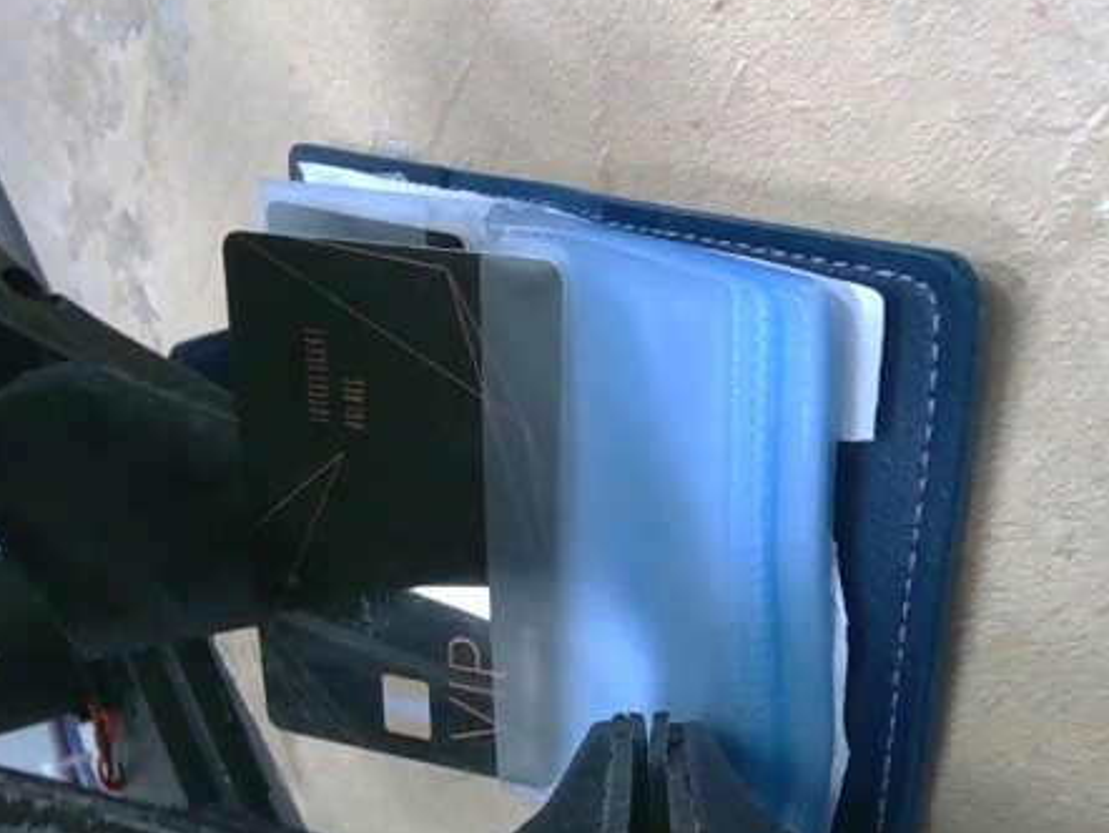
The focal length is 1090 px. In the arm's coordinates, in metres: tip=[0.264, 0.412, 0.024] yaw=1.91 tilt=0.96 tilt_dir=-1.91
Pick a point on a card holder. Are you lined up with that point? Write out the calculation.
Card holder: pixel (904, 470)
Spot straight below the gripper: (733, 730)
Error right in the image: about 0.032 m
Error up in the image: about 0.043 m
Image right, in the arm's axes = (cos(yaw), sin(yaw)) = (cos(1.91), sin(1.91)) = (-0.333, 0.943)
Image up, in the arm's axes = (-sin(yaw), cos(yaw)) = (-0.943, -0.333)
Move = error right * image right + error up * image up = 0.032 * (-0.333, 0.943) + 0.043 * (-0.943, -0.333) = (-0.051, 0.016) m
Target = tip + move = (0.264, 0.412) + (-0.051, 0.016) = (0.213, 0.428) m
Distance to move = sqrt((-0.051)^2 + 0.016^2) = 0.053 m
Lined up (within 0.02 m)? 0.053 >= 0.02, so no
